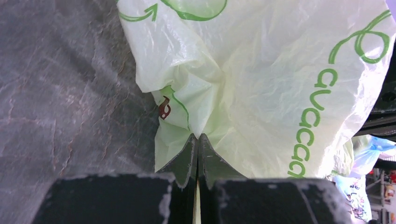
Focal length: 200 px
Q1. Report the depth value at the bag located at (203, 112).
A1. 15.1 cm

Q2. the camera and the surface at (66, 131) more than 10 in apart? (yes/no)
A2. no

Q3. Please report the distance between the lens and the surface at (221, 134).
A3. 15.5 cm

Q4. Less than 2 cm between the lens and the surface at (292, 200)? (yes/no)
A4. no

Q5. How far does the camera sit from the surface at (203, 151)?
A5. 10.4 cm

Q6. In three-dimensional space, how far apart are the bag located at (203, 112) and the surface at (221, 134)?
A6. 2.2 cm

